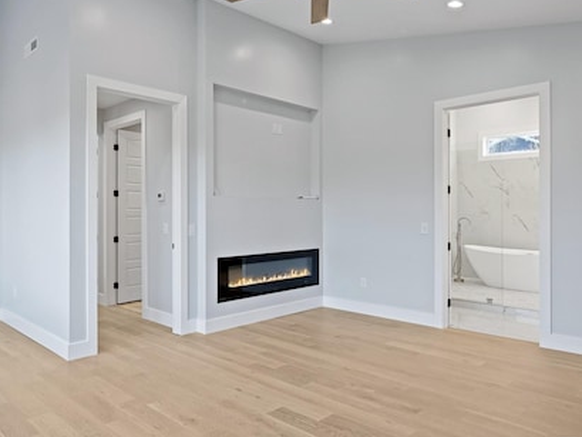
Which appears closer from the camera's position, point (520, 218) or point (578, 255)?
point (578, 255)

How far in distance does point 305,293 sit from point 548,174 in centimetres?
294

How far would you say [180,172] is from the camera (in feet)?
15.4

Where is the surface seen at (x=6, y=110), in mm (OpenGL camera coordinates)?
(-3083, 1172, -4848)

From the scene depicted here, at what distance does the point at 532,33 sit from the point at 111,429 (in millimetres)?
4875

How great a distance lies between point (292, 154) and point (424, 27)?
2001mm

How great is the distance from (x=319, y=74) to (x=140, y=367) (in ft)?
13.8

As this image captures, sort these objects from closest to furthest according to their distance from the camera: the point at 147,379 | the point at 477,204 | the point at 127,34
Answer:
the point at 147,379, the point at 127,34, the point at 477,204

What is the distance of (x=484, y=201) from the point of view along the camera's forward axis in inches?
304

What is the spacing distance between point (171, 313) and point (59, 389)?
6.00 ft

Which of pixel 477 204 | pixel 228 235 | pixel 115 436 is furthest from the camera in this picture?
pixel 477 204

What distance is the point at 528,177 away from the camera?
7733 millimetres

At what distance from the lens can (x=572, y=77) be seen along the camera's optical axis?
447cm

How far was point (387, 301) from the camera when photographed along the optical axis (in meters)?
5.68

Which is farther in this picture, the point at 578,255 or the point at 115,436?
the point at 578,255

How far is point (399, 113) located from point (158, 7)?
9.43 feet

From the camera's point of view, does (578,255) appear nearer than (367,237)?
Yes

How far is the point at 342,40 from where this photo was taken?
5.80 m

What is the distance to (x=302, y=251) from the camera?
5956mm

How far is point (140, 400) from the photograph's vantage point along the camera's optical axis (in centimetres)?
306

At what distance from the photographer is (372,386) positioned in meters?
3.50

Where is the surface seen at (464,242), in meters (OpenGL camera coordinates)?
(2.67, -0.37, -7.63)

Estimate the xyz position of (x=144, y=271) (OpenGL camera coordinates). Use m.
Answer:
(-1.72, -0.61, -5.37)
